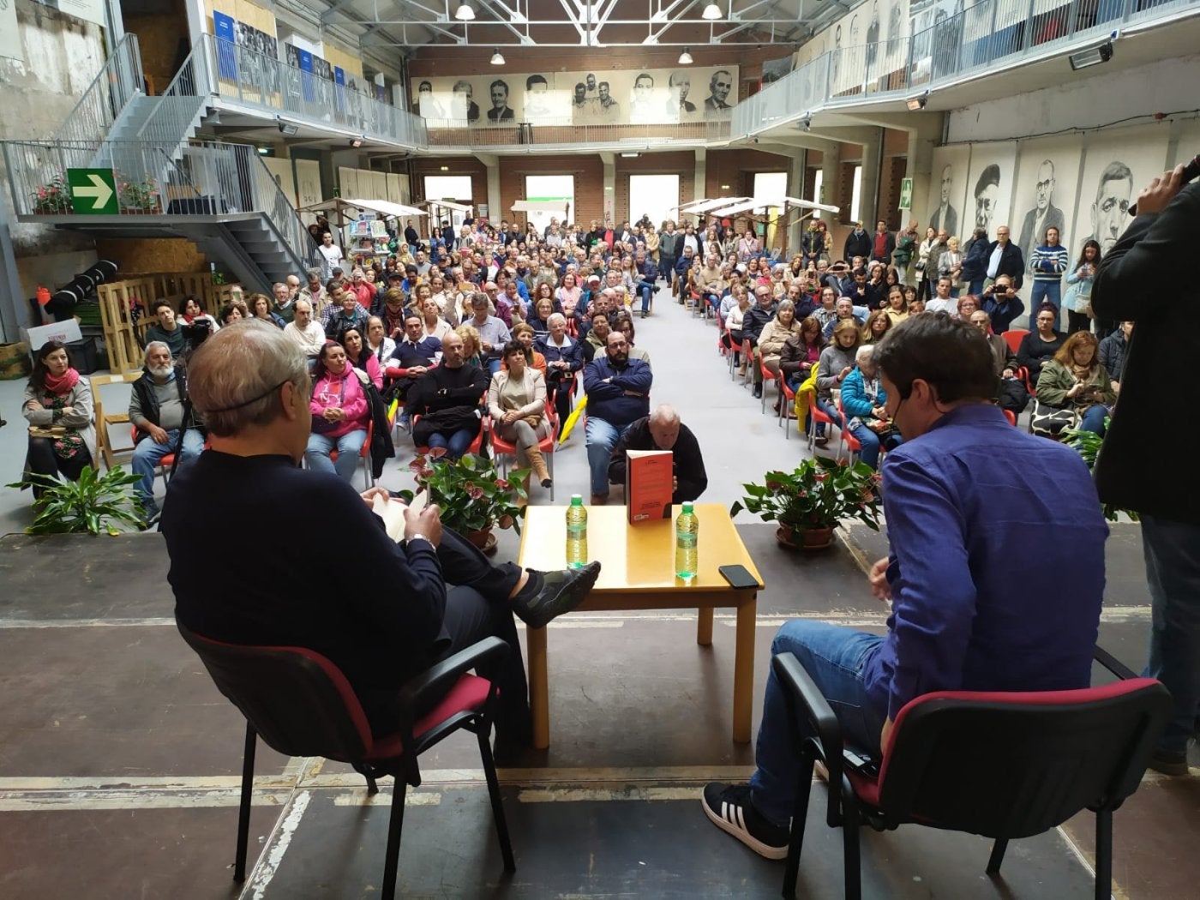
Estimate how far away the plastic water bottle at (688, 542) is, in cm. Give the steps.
Opposite edges: (687, 502), (686, 583)
Actual size parallel to the image plane ≈ 26.2 cm
Size in the image = √((687 − 686)² + (583 − 502)²) = 81 px
Focal length ≈ 830 px
Depth = focal length × actual size ÷ size in the image = 830 × 26.2 ÷ 81 = 268.5 cm
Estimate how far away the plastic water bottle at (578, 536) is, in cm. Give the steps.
Opposite edges: (575, 493), (576, 569)
Actual size parallel to the image plane ≈ 25.8 cm
Size in the image = √((576 − 575)² + (569 − 493)²) = 76 px
Depth = focal length × actual size ÷ size in the image = 830 × 25.8 ÷ 76 = 281.8 cm
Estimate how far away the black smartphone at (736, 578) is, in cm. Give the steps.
Opposite edges: (718, 567), (760, 585)
Actual size parallel to the image plane ≈ 13.8 cm
Size in the image = √((760 − 718)² + (585 − 567)²) = 46 px
Depth = focal length × actual size ÷ size in the image = 830 × 13.8 ÷ 46 = 249.0 cm
